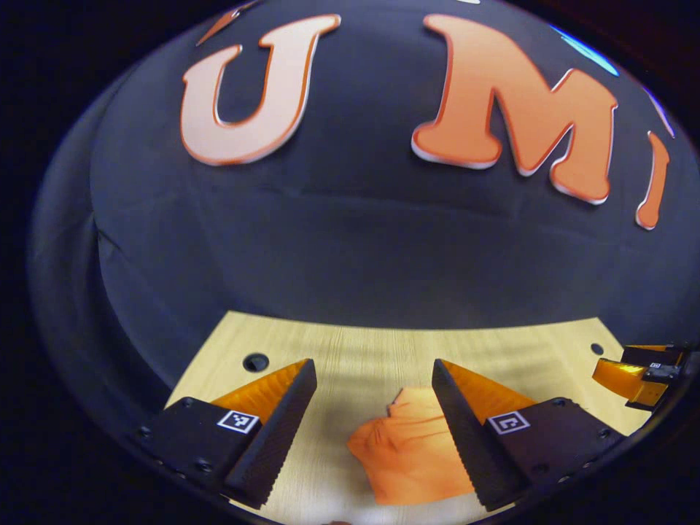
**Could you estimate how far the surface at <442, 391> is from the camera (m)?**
about 0.11 meters

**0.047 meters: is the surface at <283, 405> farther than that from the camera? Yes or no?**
yes

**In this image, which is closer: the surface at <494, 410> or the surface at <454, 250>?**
the surface at <494, 410>

